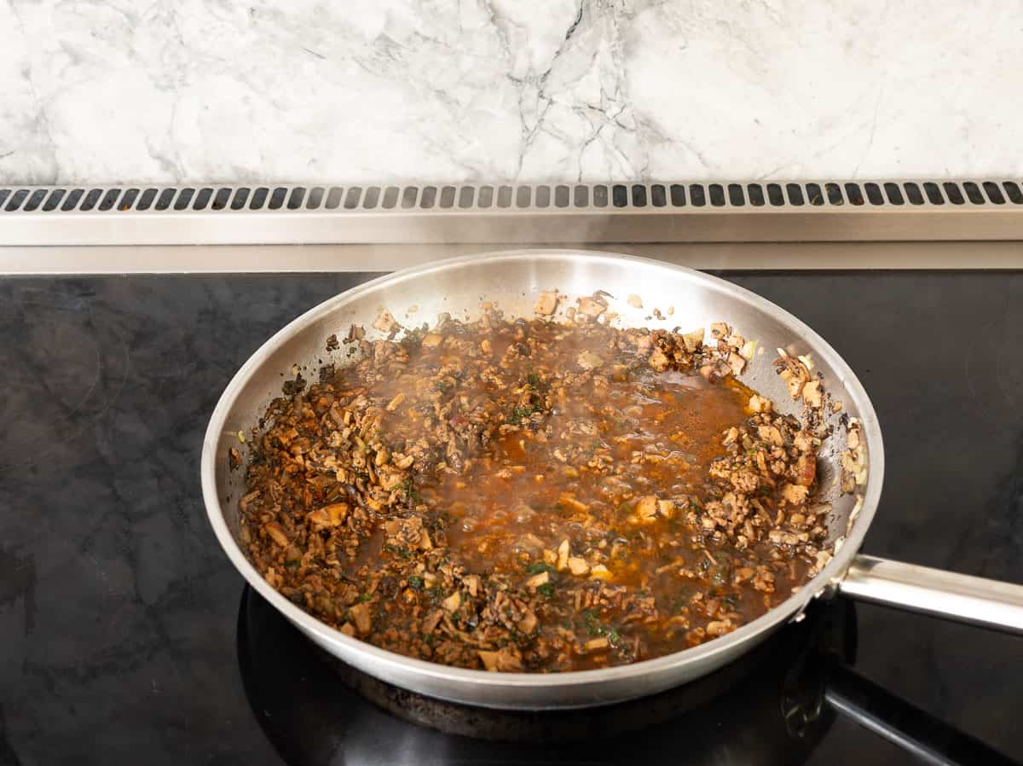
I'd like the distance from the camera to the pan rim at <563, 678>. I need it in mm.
570mm

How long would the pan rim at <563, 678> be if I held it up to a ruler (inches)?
11.2in

